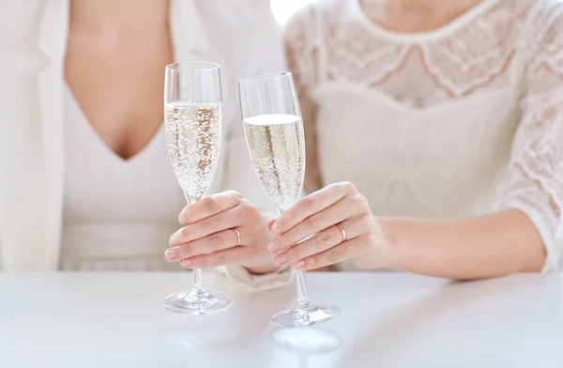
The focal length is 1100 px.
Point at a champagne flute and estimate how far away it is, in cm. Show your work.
Pixel: (280, 164)
Edges: (265, 76), (306, 324)
Apparent size = √((306 − 265)² + (324 − 76)²) = 251 px
True size ≈ 22.0 cm
Distance from the camera = focal length × true size / apparent size = 1100 × 22.0 / 251 = 96.4 cm
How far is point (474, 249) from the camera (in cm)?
113.9
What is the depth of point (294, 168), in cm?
96.8
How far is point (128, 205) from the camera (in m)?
1.360
